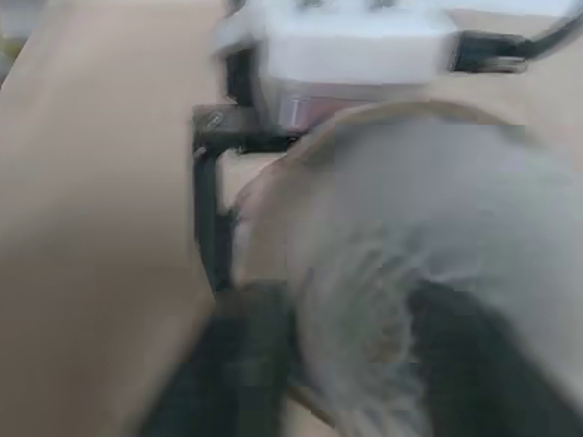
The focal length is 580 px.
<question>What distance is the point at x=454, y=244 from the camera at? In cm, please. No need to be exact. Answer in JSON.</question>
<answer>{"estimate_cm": 11}</answer>
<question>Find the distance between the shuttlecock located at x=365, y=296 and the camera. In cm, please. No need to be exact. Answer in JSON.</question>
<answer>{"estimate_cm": 10}</answer>
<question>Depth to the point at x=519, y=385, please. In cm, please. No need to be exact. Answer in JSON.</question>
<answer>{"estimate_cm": 7}</answer>
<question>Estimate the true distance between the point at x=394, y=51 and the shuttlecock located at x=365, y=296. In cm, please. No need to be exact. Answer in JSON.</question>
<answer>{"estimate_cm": 7}</answer>
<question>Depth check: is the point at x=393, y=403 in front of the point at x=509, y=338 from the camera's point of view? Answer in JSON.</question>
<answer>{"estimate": false}</answer>
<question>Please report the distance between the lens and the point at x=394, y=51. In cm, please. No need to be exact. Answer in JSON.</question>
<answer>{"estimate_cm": 15}</answer>
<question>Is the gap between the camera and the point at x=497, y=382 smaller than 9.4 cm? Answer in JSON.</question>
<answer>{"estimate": true}</answer>
